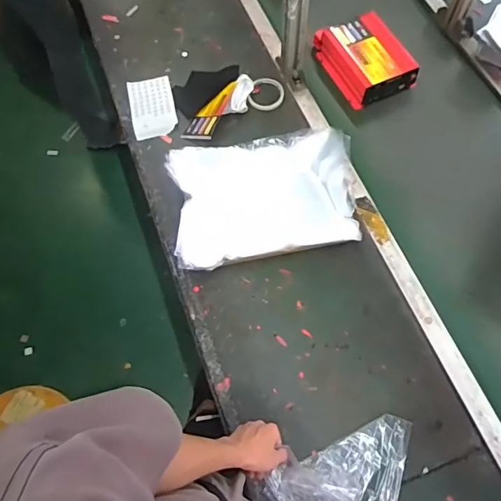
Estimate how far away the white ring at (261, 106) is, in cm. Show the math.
Edges: (248, 96), (284, 96)
True size ≈ 8.6 cm
Size in pixels = 284 - 248 = 36 px
Focal length ≈ 450 px
Depth = focal length × true size / size in pixels = 450 × 8.6 / 36 = 107.5 cm
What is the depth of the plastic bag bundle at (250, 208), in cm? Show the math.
Edges: (173, 253), (360, 228)
True size ≈ 38.3 cm
Size in pixels = √((360 - 173)² + (253 - 228)²) = 189 px
Depth = focal length × true size / size in pixels = 450 × 38.3 / 189 = 91.2 cm
